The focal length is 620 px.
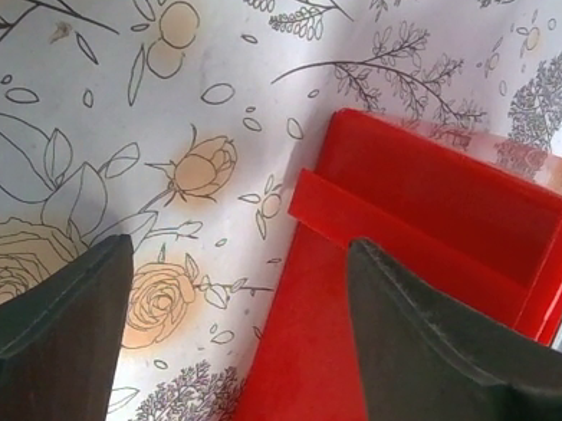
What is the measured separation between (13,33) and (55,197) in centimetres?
3.7

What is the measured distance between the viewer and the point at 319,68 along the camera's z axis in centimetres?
16.9

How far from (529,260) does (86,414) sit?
0.307 feet

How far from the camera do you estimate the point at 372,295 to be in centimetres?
12.0

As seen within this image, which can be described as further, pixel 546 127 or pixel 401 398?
pixel 546 127

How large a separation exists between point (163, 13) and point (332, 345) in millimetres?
104

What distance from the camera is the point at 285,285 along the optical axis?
0.195m

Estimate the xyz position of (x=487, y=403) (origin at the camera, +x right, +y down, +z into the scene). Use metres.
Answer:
(0.021, 0.020, 0.065)

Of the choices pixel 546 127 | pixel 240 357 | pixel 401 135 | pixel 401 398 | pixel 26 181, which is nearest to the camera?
pixel 401 398

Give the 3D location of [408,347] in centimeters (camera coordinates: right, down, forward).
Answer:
(1.9, 2.0, 9.5)

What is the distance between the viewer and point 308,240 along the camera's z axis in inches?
7.39

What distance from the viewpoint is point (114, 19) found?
0.404 feet

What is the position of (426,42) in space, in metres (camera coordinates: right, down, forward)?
(0.046, -0.054, 0.196)

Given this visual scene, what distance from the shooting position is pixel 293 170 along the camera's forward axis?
180 millimetres

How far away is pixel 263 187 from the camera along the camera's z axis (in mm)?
175

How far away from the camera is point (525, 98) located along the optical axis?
25.8cm

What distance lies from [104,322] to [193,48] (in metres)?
0.064

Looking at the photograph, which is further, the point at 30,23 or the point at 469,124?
the point at 469,124

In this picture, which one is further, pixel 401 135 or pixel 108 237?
pixel 401 135

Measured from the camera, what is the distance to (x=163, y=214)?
0.505ft

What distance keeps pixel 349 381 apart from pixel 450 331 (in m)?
0.092

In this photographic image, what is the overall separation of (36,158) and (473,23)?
15.4 cm

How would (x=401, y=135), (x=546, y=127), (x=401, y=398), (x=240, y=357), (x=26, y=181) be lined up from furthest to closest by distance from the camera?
(x=546, y=127)
(x=240, y=357)
(x=401, y=135)
(x=26, y=181)
(x=401, y=398)
